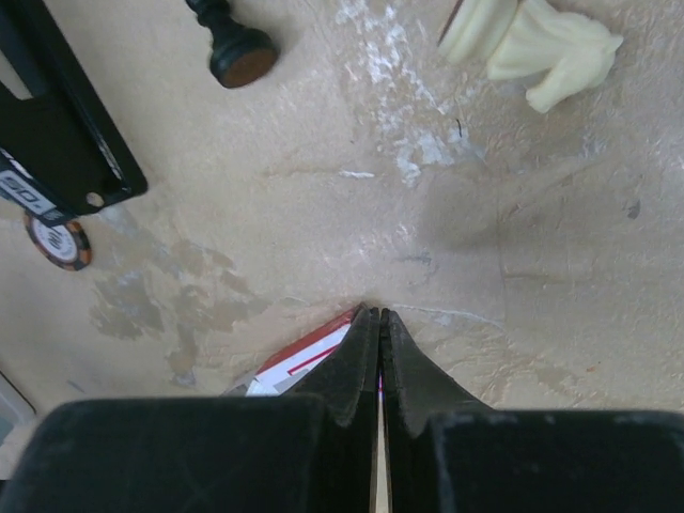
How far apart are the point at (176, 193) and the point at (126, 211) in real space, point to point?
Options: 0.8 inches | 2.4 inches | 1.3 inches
1.3 inches
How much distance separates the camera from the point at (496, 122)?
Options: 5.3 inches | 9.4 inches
5.3 inches
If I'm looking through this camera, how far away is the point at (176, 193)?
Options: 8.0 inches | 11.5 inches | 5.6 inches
8.0 inches
